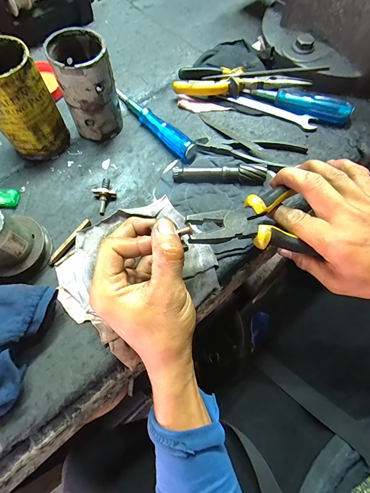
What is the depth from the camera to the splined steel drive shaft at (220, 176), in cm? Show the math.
Edges: (172, 172), (267, 175)
Physical size across the line of sight ≈ 11.9 cm
Size in pixels = √((267 − 172)² + (175 − 172)²) = 95 px
Focal length ≈ 260 px
Depth = focal length × physical size ÷ size in pixels = 260 × 11.9 ÷ 95 = 32.6 cm
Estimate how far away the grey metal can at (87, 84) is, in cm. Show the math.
Edges: (65, 28), (112, 138)
Physical size across the line of sight ≈ 15.6 cm
Size in pixels = √((112 − 65)² + (138 − 28)²) = 120 px
Depth = focal length × physical size ÷ size in pixels = 260 × 15.6 ÷ 120 = 33.8 cm
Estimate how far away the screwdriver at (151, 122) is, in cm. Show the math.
Edges: (116, 91), (194, 156)
Physical size across the line of sight ≈ 14.6 cm
Size in pixels = √((194 − 116)² + (156 − 91)²) = 102 px
Depth = focal length × physical size ÷ size in pixels = 260 × 14.6 ÷ 102 = 37.2 cm
